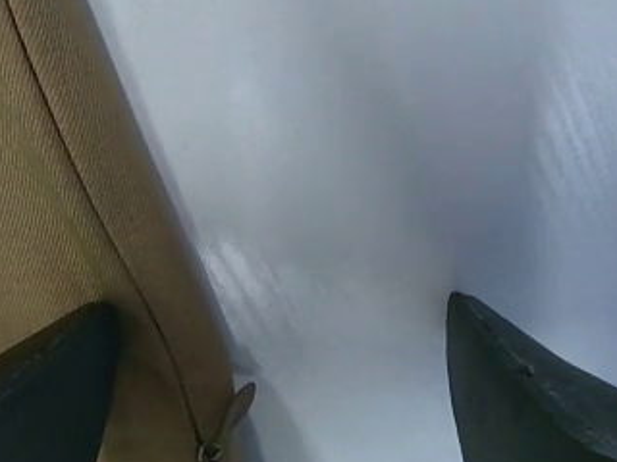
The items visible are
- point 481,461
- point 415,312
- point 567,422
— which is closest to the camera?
point 567,422

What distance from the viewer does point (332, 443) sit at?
6.76 inches

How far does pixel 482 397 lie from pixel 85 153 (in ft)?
0.256

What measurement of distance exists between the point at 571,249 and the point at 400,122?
43mm

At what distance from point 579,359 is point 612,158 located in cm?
4.5

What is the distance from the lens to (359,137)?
135 millimetres

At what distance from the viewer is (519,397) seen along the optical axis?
0.099 meters

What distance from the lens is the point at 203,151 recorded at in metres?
0.137

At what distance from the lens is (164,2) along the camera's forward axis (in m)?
0.124

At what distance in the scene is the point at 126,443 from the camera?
0.529 ft

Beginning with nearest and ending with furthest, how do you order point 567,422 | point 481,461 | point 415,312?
point 567,422 < point 481,461 < point 415,312

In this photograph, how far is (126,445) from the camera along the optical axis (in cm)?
16.2

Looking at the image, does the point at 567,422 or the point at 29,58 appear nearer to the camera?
the point at 567,422

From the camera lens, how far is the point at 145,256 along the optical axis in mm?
143

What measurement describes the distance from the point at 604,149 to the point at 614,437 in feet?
0.229

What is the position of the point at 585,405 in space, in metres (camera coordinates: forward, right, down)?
(0.090, 0.033, 0.021)

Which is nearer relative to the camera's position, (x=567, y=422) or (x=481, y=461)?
(x=567, y=422)

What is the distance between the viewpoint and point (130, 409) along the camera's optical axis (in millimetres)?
157

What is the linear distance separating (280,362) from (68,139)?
0.208 ft

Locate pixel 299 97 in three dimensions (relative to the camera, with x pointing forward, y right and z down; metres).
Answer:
(0.132, -0.002, -0.023)

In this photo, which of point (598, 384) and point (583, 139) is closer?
point (598, 384)

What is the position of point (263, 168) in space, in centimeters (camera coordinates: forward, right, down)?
(13.8, -0.8, -1.1)

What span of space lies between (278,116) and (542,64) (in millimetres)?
46
